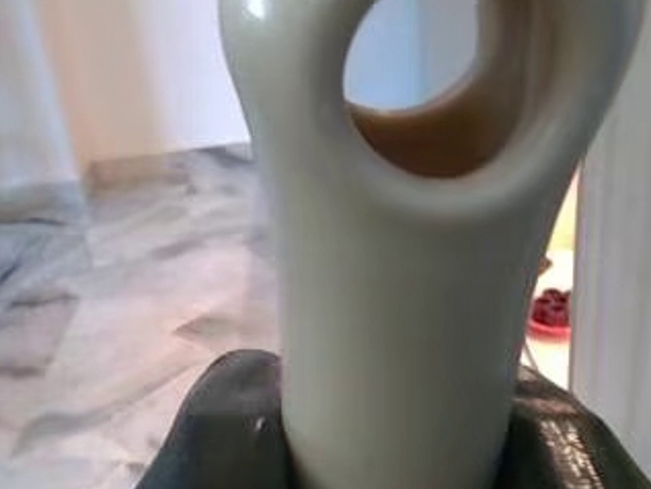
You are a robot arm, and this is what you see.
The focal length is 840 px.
> Estimate the camera's range to pixel <167, 475>. Give it in centimeters.
Approximately 6.7 centimetres
> Estimate the camera's range to pixel <413, 457>. Give it in centimeters.
Approximately 6.7 centimetres
> Estimate the camera's range to pixel <339, 319>. Give it in centimeters.
Approximately 6.3 centimetres
> Estimate the camera's range to pixel <401, 442>. Give it in centimeters.
Approximately 6.6 centimetres
> Estimate the camera's range to pixel <452, 446>. Give it in centimeters.
Approximately 6.7 centimetres
> Estimate the camera's range to pixel <387, 325>. Give it in centimeters.
Approximately 6.2 centimetres
> How far apart are pixel <339, 319> and pixel <387, 325> in real space, point to point? Give it in centimeters.
Approximately 0.4 centimetres
> How far is it from pixel <401, 442> over to pixel <413, 457>? Give it in centimeters.
Approximately 0.2 centimetres
